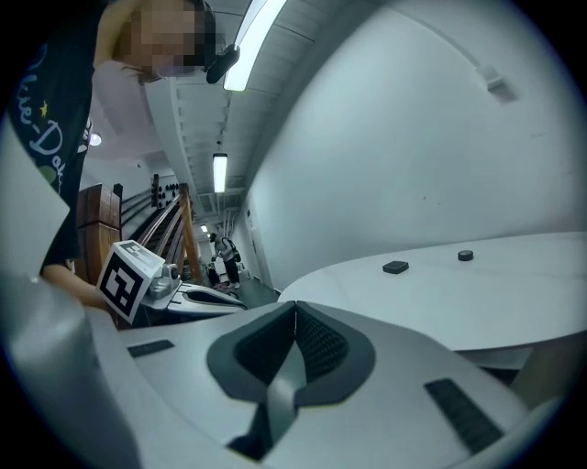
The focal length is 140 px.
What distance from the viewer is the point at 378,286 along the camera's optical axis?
34.4cm

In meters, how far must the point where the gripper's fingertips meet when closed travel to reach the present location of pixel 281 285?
2.19

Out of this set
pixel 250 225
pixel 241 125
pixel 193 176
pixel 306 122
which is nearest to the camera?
pixel 306 122

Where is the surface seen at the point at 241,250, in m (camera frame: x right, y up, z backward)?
(-1.849, -0.518, -4.475)

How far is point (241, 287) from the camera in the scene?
3285mm

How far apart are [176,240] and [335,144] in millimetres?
1904

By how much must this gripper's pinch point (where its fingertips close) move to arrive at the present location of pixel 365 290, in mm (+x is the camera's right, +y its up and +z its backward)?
(199, -102, -241)

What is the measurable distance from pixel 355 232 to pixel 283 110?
1312 millimetres

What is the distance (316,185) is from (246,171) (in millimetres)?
2180

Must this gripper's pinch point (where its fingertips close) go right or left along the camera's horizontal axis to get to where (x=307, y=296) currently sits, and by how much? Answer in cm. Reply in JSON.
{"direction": "right", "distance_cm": 4.3}

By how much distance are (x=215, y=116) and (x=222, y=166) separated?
710mm

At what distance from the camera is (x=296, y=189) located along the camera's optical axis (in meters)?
1.22

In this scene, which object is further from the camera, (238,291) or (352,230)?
(238,291)

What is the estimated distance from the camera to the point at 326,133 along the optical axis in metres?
0.77

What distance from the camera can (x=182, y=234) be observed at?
1.95 m

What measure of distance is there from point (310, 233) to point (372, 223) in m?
0.59

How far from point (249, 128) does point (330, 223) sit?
5.681 ft

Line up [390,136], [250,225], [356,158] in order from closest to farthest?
[390,136]
[356,158]
[250,225]

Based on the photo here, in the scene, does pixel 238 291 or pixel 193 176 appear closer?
pixel 193 176

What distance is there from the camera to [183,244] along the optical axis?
6.259 feet

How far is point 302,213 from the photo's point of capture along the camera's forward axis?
48.77 inches

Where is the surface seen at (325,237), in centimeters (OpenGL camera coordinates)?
(21.9, -1.9, -104.4)

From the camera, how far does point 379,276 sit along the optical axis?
40.6 cm

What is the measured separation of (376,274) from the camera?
0.43m

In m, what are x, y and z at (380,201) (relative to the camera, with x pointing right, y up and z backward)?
(0.415, 0.166, -0.618)

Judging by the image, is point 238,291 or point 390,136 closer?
point 390,136

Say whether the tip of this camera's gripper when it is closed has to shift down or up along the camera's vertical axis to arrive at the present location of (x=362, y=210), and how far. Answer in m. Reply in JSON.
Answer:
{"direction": "up", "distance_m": 0.192}
